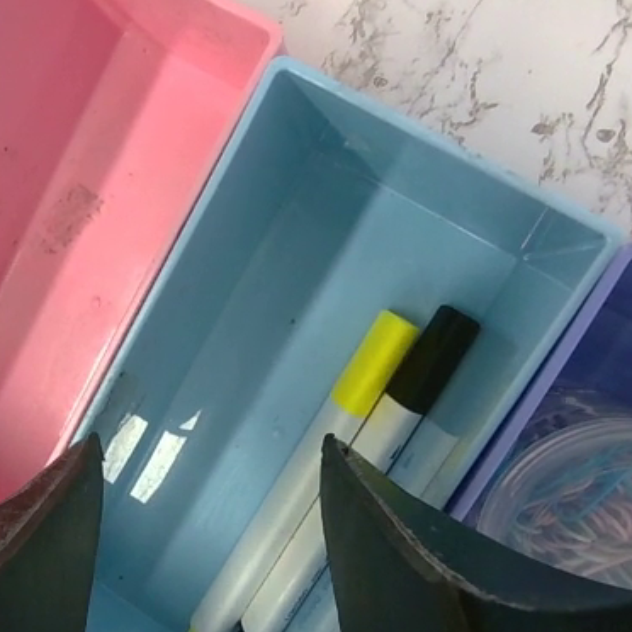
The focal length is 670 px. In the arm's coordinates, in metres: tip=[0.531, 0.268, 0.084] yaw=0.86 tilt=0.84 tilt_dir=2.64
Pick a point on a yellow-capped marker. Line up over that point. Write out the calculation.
Yellow-capped marker: at (355, 389)
Spot straight below the gripper: (255, 423)
Gap right in the picture ≈ 0.031 m
Gap up in the picture ≈ 0.013 m
Picture right, in the arm's axes = (cos(yaw), sin(yaw)) = (cos(0.86), sin(0.86)) = (0.652, 0.758)
Picture up, in the arm's axes = (-sin(yaw), cos(yaw)) = (-0.758, 0.652)
Move = gap right × picture right + gap up × picture up = 0.031 × (0.652, 0.758) + 0.013 × (-0.758, 0.652) = (0.010, 0.032) m
New position = tip + move = (0.531, 0.268) + (0.010, 0.032) = (0.541, 0.300) m
Length of the move = √(0.010² + 0.032²) = 0.034 m
Lined up before moving (within 0.02 m)? 0.034 ≥ 0.02, so no
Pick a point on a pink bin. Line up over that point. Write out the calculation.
Pink bin: at (84, 84)
Spot straight below the gripper: (255, 423)
Gap right in the picture ≈ -0.051 m
Gap up in the picture ≈ 0.105 m
Picture right, in the arm's axes = (cos(yaw), sin(yaw)) = (cos(0.86), sin(0.86)) = (0.652, 0.758)
Picture up, in the arm's axes = (-sin(yaw), cos(yaw)) = (-0.758, 0.652)
Move = gap right × picture right + gap up × picture up = -0.051 × (0.652, 0.758) + 0.105 × (-0.758, 0.652) = (-0.113, 0.030) m
New position = tip + move = (0.531, 0.268) + (-0.113, 0.030) = (0.418, 0.298) m
Length of the move = √((-0.113)² + 0.030²) = 0.117 m
Lined up before moving (within 0.02 m)? 0.117 ≥ 0.02, so no
